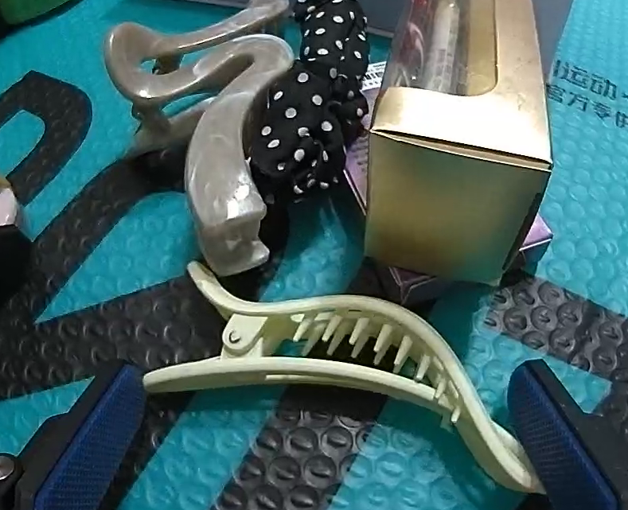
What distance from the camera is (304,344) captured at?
12.8 cm

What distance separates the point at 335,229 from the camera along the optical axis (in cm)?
15.1

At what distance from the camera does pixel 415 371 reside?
12.3cm

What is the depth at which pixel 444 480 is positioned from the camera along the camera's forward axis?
4.35 inches

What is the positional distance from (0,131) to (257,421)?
17.4 centimetres

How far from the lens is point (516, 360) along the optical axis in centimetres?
12.6

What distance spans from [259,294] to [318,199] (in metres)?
0.038

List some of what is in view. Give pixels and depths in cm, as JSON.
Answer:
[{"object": "gold box", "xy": [458, 159], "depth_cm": 8.7}, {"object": "pale yellow hair clip", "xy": [337, 358], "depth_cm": 12.8}, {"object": "polka-dot scrunchie", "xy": [313, 103], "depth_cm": 13.4}]

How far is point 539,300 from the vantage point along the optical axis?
5.30 inches

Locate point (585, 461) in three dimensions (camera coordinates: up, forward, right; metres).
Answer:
(-0.038, 0.073, 0.048)

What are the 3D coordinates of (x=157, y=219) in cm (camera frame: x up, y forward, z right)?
(1.1, 15.6, -5.2)

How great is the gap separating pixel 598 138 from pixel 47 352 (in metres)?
0.213

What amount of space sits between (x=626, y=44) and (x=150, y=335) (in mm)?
264

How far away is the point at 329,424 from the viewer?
0.393ft

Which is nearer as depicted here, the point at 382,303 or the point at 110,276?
the point at 382,303

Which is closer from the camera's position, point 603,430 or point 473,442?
point 603,430

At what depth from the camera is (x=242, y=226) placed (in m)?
0.116

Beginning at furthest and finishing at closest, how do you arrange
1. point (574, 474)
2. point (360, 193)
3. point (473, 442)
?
point (360, 193) > point (473, 442) > point (574, 474)
